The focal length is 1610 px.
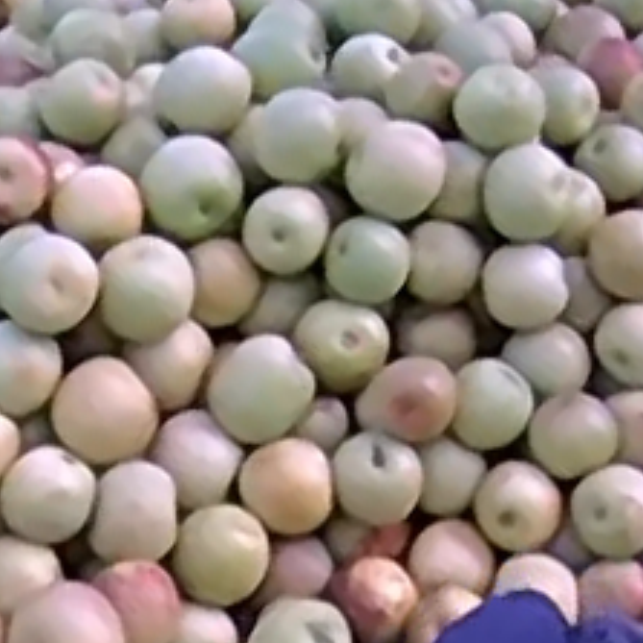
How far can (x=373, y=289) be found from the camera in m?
0.548

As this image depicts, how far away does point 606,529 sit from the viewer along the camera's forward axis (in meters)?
0.535

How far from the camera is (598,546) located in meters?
0.538

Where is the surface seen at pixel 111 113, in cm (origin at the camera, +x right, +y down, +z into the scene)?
(-7.4, -7.3, 56.2)

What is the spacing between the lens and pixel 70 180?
0.539m

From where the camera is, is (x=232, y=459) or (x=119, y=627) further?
(x=232, y=459)

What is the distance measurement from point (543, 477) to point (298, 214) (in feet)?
0.391

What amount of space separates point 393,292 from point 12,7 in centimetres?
27.2

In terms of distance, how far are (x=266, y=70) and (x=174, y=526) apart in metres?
0.166

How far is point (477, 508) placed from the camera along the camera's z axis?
21.58 inches

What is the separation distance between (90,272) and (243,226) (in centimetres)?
6.4

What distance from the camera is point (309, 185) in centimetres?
55.0

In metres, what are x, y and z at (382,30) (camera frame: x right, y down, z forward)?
(0.023, -0.111, 0.609)

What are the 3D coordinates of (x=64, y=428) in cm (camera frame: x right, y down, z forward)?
(-8.1, 3.3, 51.6)

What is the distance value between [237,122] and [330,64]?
5.2 centimetres

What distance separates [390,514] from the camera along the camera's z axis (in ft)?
1.774

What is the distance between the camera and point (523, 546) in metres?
0.539

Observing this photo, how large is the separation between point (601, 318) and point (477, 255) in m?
0.051

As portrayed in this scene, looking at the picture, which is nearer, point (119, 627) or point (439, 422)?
point (119, 627)

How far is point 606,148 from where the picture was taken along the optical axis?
58.7 centimetres
